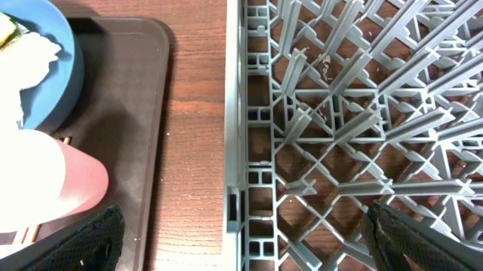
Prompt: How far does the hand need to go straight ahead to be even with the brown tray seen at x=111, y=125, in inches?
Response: 7.4 in

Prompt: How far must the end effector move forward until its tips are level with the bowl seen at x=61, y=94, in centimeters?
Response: 17.0 cm

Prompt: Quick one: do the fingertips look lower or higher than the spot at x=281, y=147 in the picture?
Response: Lower

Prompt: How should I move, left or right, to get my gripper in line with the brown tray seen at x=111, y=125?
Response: Left

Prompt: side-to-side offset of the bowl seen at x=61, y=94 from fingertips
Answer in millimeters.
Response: Left: 183 mm

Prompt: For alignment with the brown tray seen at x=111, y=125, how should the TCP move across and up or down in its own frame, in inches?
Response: Left: 5.9 in and down: 1.4 in

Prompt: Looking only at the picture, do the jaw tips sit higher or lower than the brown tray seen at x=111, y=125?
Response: Lower

